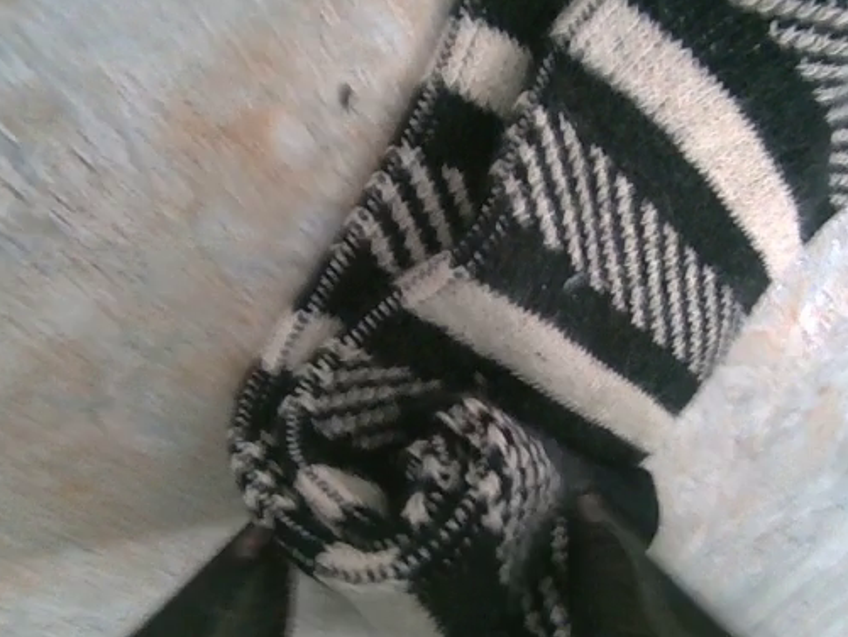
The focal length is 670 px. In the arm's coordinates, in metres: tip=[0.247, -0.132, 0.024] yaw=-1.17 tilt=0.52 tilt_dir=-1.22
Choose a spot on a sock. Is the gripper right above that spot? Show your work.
Sock: at (446, 380)
Where the gripper would land: (371, 459)
Error right in the picture ≈ 0.002 m
Error up in the picture ≈ 0.027 m
Picture right, in the arm's axes = (cos(yaw), sin(yaw)) = (cos(-1.17), sin(-1.17)) = (0.390, -0.921)
Picture up, in the arm's axes = (-sin(yaw), cos(yaw)) = (0.921, 0.390)
Move = error right * picture right + error up * picture up = 0.002 * (0.390, -0.921) + 0.027 * (0.921, 0.390) = (0.026, 0.009) m
Target = tip + move = (0.247, -0.132) + (0.026, 0.009) = (0.273, -0.123) m
Distance to move = sqrt(0.026^2 + 0.009^2) = 0.028 m
Lined up (within 0.02 m)? 0.028 >= 0.02, so no
